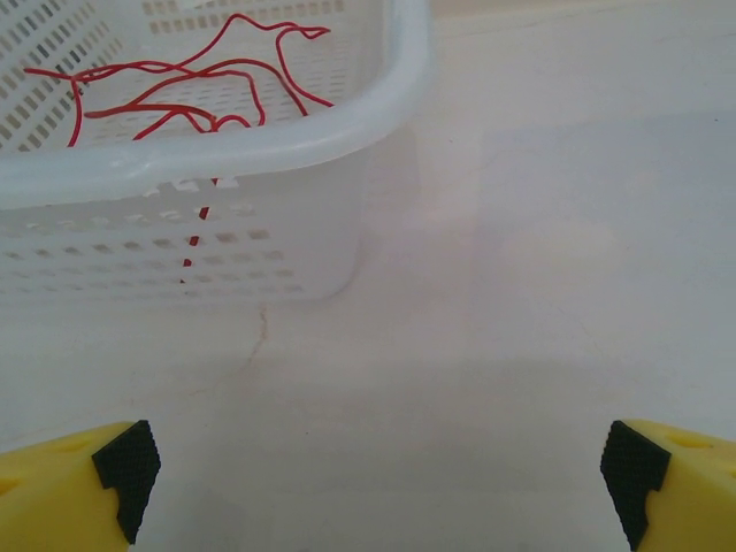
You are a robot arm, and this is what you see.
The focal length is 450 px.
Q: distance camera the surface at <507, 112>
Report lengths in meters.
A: 0.271 m
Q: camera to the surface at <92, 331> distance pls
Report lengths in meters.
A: 0.198 m
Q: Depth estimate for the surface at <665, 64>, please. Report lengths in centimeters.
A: 28.5 cm
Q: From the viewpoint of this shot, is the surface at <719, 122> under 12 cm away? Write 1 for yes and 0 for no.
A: 0
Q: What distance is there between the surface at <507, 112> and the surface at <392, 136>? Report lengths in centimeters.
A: 7.1 cm
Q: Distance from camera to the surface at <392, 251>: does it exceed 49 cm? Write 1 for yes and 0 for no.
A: 0
